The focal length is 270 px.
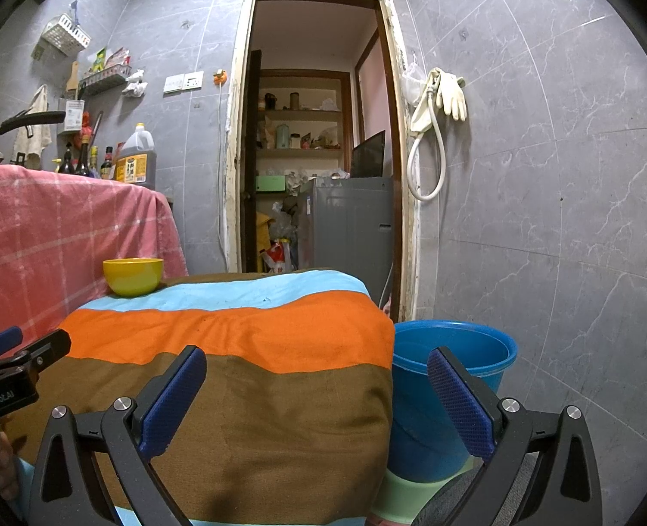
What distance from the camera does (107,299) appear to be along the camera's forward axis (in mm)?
376

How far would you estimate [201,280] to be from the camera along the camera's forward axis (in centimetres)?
51.8

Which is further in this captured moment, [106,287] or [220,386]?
[106,287]

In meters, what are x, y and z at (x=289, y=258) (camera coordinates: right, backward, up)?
(-0.245, -1.911, 0.030)

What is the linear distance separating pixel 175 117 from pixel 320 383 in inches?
41.95

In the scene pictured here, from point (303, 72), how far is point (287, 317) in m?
2.448

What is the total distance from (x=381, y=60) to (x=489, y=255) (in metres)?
1.549

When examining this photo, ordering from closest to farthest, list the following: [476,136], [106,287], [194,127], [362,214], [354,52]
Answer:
[106,287] < [476,136] < [194,127] < [362,214] < [354,52]

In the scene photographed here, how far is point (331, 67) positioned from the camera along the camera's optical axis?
197.5 cm

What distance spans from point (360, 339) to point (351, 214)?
1.142m

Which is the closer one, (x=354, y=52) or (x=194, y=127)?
(x=194, y=127)

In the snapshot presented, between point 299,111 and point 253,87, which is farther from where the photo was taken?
point 299,111

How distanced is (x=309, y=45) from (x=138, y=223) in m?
2.125

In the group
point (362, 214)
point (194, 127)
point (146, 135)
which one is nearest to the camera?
point (146, 135)

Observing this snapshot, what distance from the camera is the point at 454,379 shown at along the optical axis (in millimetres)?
85

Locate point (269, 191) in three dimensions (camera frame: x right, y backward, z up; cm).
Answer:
(-41.2, -197.7, 55.5)

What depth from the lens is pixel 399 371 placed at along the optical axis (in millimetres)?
354

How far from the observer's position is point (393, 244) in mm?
1430

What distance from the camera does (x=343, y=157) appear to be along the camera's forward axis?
2213 millimetres

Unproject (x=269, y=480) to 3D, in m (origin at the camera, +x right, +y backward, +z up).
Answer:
(-0.031, -0.116, -0.129)

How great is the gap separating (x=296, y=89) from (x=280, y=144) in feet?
2.001

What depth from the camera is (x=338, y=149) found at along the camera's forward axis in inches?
86.45

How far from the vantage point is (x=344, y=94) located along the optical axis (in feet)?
6.737
